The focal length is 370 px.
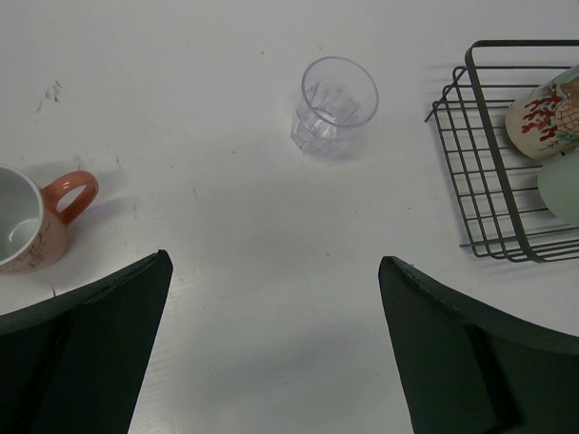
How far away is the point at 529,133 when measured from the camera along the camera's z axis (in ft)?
1.559

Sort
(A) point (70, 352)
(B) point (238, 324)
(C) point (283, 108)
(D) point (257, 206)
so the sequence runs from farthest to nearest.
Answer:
(C) point (283, 108) → (D) point (257, 206) → (B) point (238, 324) → (A) point (70, 352)

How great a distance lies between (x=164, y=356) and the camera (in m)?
0.356

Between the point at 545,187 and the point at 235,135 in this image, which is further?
the point at 545,187

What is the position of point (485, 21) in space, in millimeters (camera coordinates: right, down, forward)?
(309, -309, 584)

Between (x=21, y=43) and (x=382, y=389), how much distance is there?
546 millimetres

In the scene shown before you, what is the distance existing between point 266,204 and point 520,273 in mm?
337

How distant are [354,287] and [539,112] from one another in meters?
0.316

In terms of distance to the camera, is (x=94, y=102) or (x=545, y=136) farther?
(x=545, y=136)

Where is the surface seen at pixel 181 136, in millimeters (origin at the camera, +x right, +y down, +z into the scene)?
(-122, -91, 420)

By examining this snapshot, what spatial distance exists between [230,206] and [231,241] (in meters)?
0.040

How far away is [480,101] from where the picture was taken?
40.1 centimetres

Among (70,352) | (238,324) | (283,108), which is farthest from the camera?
(283,108)

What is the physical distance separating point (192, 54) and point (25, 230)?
0.884ft

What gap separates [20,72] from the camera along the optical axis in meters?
0.398

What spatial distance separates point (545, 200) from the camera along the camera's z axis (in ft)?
1.544

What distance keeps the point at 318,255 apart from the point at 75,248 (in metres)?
0.250

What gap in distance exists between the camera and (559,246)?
498 mm

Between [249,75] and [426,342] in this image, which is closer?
[426,342]

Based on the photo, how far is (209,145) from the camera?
42.5 cm

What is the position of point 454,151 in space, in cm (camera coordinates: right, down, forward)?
(22.3, -8.8, 50.2)

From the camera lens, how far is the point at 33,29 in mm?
414

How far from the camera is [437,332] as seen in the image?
0.092 metres
